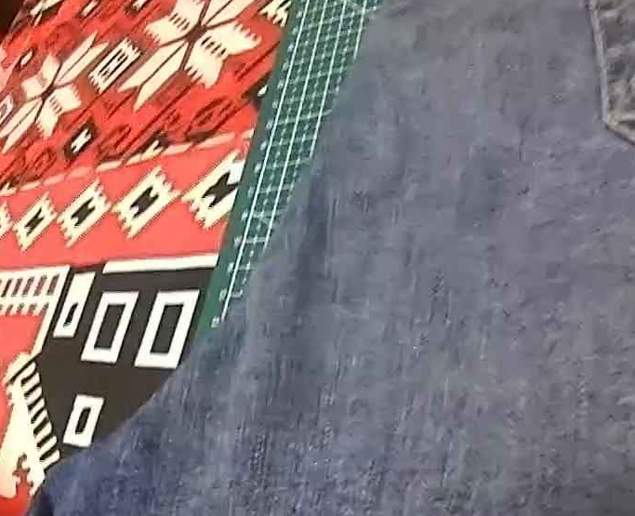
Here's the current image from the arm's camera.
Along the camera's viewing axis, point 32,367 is 11.0 inches out.
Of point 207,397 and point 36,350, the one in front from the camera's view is point 207,397.
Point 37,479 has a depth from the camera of 9.6 inches.
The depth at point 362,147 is 7.9 inches.
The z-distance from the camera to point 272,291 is 7.4 inches.
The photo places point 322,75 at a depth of 10.1 inches.
